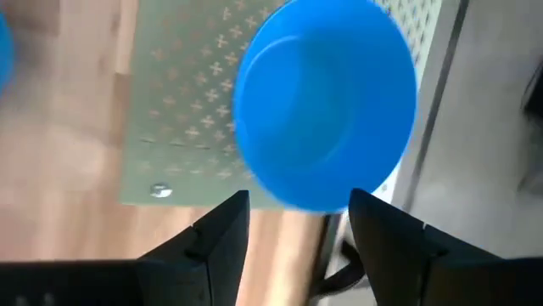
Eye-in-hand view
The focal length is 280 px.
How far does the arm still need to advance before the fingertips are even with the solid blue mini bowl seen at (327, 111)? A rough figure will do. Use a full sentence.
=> The approach-axis offset between the TCP and the solid blue mini bowl seen at (327, 111) is 0.10 metres.
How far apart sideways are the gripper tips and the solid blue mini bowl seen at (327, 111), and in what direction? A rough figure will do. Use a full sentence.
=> The left/right displacement of the solid blue mini bowl seen at (327, 111) relative to the tool tip is 0.03 metres right.
